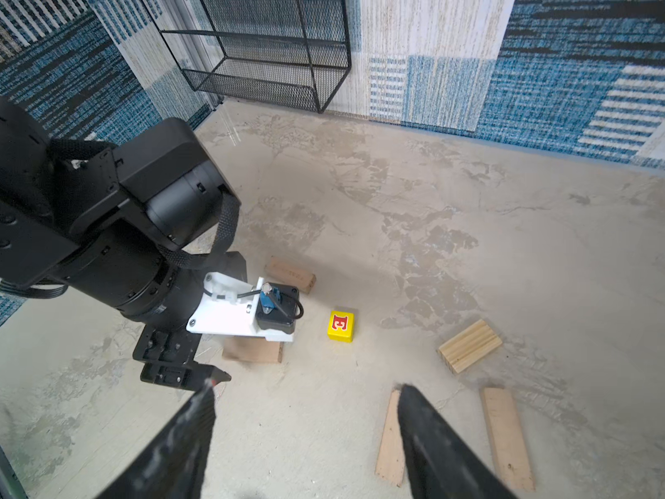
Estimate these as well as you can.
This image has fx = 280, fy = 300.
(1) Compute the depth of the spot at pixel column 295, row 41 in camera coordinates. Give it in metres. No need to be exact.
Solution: It's roughly 0.52m from the lens.
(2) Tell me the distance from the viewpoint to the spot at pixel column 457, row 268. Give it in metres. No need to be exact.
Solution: 0.38m or so.
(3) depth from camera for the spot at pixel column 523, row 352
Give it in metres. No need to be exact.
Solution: It's roughly 0.33m from the lens.
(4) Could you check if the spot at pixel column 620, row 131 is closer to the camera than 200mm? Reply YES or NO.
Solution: NO
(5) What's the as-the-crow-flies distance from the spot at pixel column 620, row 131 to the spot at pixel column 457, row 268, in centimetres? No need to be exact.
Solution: They're about 31cm apart.
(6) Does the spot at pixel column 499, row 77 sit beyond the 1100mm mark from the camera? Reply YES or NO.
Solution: NO
